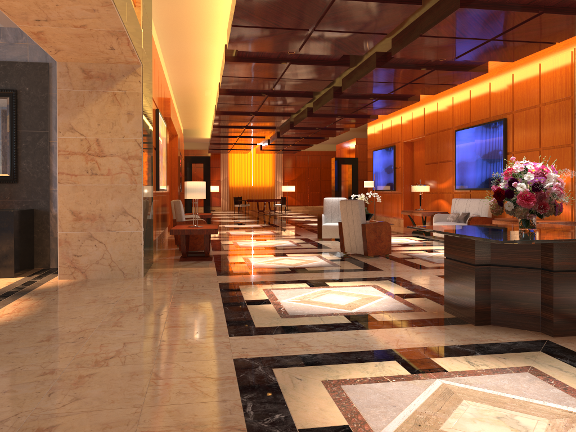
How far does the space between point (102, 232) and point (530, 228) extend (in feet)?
16.1

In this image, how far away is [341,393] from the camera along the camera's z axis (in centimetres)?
269

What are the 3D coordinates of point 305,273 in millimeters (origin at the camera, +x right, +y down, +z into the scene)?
(238, 1040, 6681)

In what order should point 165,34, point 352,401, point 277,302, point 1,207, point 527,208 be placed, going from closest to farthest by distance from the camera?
1. point 352,401
2. point 527,208
3. point 277,302
4. point 1,207
5. point 165,34

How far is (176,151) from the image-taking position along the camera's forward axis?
14.2 meters

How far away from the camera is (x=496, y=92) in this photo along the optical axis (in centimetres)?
1044

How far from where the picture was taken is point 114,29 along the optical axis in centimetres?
502

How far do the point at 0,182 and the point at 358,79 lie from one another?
253 inches

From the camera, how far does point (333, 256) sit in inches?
332

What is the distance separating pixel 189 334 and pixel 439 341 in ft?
6.10

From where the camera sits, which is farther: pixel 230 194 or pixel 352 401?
pixel 230 194

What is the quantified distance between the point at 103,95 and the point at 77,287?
2413mm

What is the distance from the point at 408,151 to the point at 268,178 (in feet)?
54.2

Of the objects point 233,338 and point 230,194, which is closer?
point 233,338

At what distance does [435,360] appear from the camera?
3.21m

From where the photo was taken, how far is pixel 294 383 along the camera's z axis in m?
2.83

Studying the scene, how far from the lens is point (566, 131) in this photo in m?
8.46

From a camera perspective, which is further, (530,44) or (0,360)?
(530,44)

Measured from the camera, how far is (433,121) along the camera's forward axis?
13.3 m

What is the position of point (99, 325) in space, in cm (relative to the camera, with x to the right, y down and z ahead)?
(-155, 106, 410)

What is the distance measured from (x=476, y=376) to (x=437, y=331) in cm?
96

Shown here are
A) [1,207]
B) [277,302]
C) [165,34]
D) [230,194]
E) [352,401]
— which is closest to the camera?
[352,401]

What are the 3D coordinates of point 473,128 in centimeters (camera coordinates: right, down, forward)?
(419, -153, 1126)
